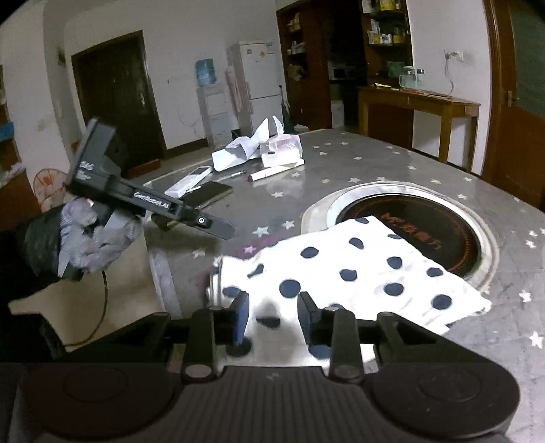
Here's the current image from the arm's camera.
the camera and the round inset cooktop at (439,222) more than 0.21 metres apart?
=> yep
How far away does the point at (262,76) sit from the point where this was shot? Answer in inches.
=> 117.5
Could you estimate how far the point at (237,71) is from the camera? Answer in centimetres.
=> 292.9
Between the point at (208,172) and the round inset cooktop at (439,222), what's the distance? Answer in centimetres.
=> 53.4
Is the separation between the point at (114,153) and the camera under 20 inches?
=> yep
